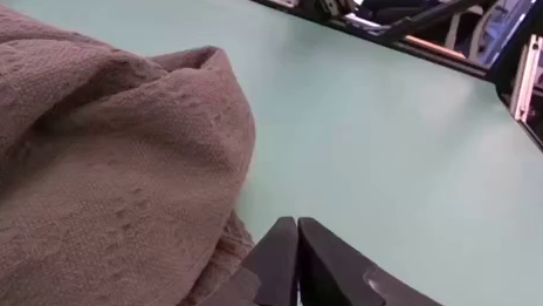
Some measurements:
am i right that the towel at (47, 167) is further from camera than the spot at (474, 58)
no
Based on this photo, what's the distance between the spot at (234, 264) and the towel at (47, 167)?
11.2 centimetres
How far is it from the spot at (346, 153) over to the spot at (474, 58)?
52.8 centimetres
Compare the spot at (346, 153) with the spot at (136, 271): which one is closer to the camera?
the spot at (136, 271)
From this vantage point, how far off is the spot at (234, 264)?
21.9 centimetres
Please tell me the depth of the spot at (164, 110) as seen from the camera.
18.2 centimetres
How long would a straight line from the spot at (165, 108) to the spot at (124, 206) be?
5.0 centimetres
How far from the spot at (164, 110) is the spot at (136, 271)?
7.6 centimetres
